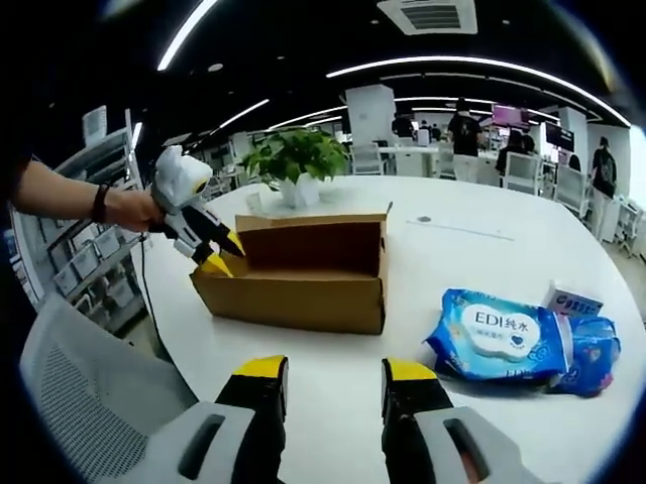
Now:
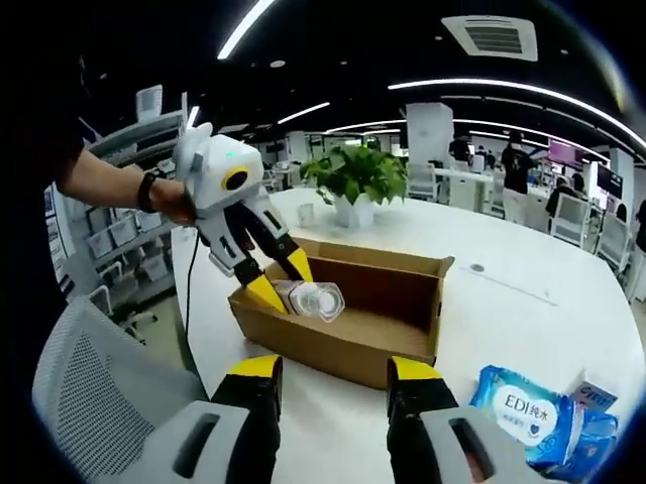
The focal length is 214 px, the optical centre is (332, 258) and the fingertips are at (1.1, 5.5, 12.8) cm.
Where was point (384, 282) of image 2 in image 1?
[330, 236]
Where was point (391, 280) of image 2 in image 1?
[336, 233]
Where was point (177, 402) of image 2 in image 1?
[160, 396]
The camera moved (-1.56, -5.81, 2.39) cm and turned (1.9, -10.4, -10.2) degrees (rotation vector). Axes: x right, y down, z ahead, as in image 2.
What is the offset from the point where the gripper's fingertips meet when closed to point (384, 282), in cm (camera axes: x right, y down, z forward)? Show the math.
Match in image 1: (330, 236)
Lens distortion: small
With the camera's turn undone = (330, 236) rotated by (-1.9, 10.4, 10.2) degrees = (372, 246)
Shift in y = 246 - 282 = -36 px
Pixels from centre = 246 - 258 = -12 px
Depth = (focal length * move down - pixels from centre * move ahead) / shift = (214 * (-5.81) - (-12) * 2.39) / (-36) = (-1243.34 - (-28.68)) / (-36) = -1214.66 / (-36) = 33.7 cm
Right of the camera = (x - centre x) * depth / focal length = (384 - 332) * 33.7 / 214 = 8.2 cm
Down from the camera = (y - centre y) * depth / focal length = (282 - 258) * 33.7 / 214 = 3.8 cm
Offset = (right, down, depth) - fingertips = (8.2, 3.8, 33.7) - (1.1, 5.5, 12.8) = (7.1, -1.7, 20.9) cm
Is that point where the fingertips would close? no
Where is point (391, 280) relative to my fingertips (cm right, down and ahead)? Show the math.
Match in image 1: (336, 233)
Lens distortion: small
With the camera's turn undone = (336, 233) rotated by (-1.9, 10.4, 10.2) degrees = (379, 244)
Shift in y = 244 - 280 = -36 px
Pixels from centre = 244 - 258 = -14 px
Depth = (focal length * move down - pixels from centre * move ahead) / shift = (214 * (-5.81) - (-14) * 2.39) / (-36) = (-1243.34 - (-33.46)) / (-36) = -1209.88 / (-36) = 33.6 cm
Right of the camera = (x - centre x) * depth / focal length = (391 - 332) * 33.6 / 214 = 9.3 cm
Down from the camera = (y - centre y) * depth / focal length = (280 - 258) * 33.6 / 214 = 3.5 cm
Offset = (right, down, depth) - fingertips = (9.3, 3.5, 33.6) - (1.1, 5.5, 12.8) = (8.2, -2.0, 20.8) cm
Is that point where the fingertips would close? no
